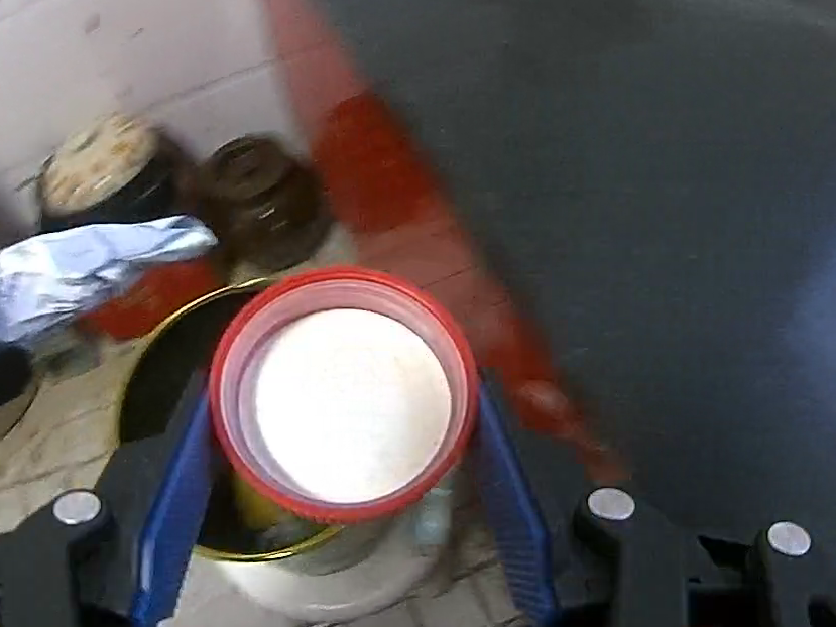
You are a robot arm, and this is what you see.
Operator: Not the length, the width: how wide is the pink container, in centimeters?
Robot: approx. 4.8 cm
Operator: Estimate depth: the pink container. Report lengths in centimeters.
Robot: approx. 12.1 cm
